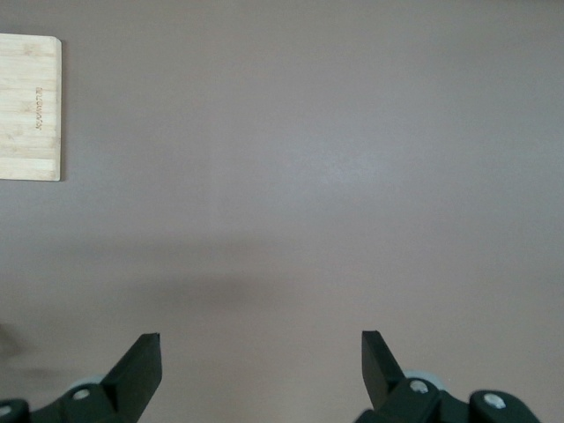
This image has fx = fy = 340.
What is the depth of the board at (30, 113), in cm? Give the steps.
True span ≈ 23.7 cm
Edge pixels: (30, 35), (30, 179)
Span in pixels = 179 - 35 = 144 px
Depth = focal length × true span / span in pixels = 340 × 23.7 / 144 = 56.0 cm
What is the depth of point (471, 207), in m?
0.60
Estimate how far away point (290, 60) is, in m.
0.58
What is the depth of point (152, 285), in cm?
59.8
